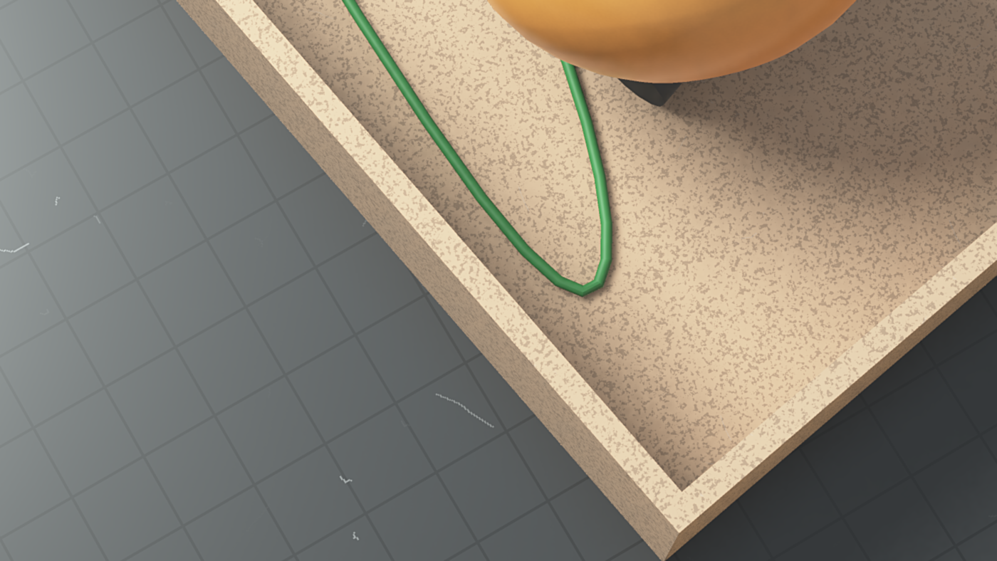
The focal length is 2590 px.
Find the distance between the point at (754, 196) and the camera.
84.0 centimetres
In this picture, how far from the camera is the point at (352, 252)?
83.9 centimetres
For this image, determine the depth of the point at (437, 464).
82.4 centimetres
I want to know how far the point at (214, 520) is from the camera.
82.0 centimetres
